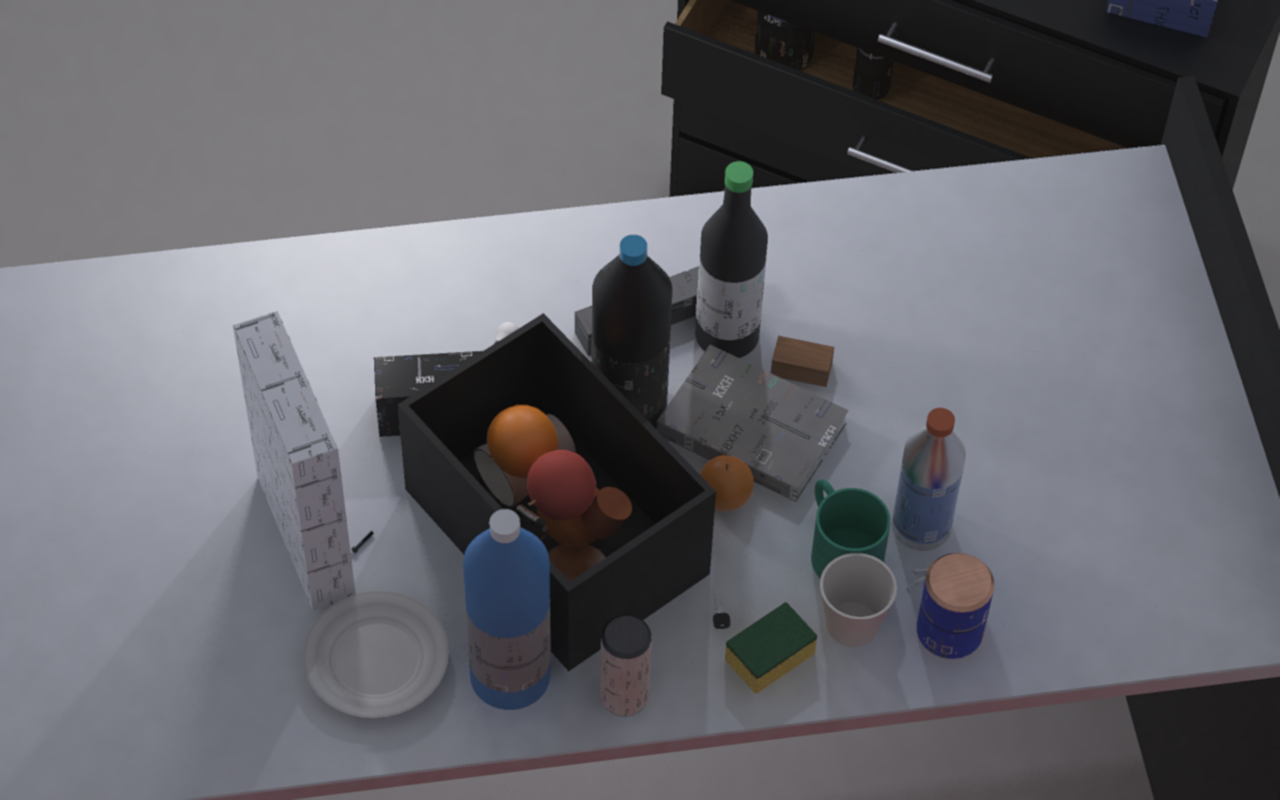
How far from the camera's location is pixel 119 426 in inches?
131.29

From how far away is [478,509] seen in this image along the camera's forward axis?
312.0 centimetres

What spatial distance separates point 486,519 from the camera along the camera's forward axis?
3116 mm

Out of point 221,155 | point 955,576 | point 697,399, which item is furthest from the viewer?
point 221,155

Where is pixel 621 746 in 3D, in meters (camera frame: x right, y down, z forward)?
(-0.020, 0.371, 3.115)

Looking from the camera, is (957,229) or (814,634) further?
(957,229)

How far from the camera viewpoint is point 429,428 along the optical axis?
10.557 feet

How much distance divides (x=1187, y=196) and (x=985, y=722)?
2.945 feet

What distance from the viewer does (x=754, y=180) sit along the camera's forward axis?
13.943 ft

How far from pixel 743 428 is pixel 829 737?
86.5 centimetres

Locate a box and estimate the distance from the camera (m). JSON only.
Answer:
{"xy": [295, 459], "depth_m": 2.961}

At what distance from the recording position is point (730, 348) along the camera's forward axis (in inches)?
133.28

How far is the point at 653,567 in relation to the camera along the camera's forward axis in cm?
312.4

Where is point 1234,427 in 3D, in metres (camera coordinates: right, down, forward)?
(0.687, 0.032, 3.363)

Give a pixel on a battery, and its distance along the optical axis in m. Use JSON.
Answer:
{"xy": [532, 518], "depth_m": 3.175}

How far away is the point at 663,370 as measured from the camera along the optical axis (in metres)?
3.255

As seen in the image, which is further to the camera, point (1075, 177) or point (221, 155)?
point (221, 155)

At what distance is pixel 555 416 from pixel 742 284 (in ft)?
0.875

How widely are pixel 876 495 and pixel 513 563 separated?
21.56 inches
